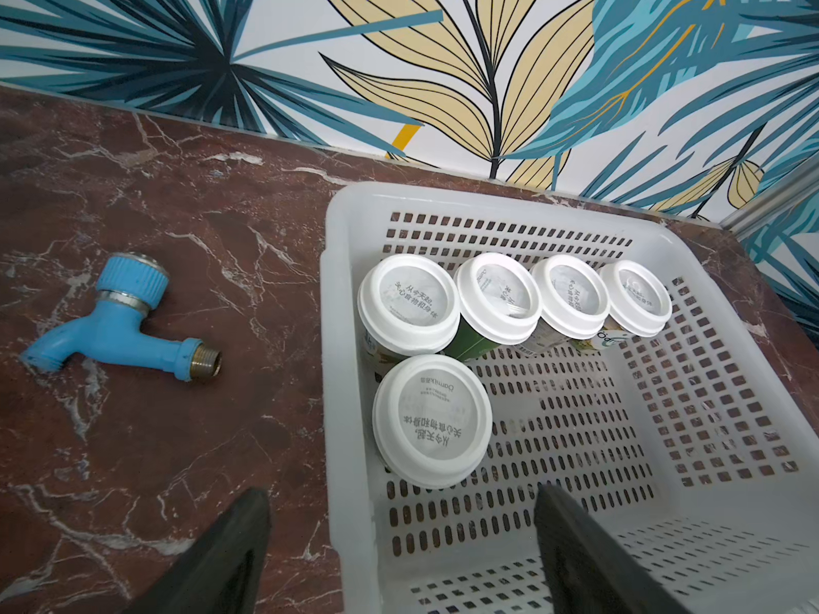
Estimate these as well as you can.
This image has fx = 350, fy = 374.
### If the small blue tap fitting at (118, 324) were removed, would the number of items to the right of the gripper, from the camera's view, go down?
no

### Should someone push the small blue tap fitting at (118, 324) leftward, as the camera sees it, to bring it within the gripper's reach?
no

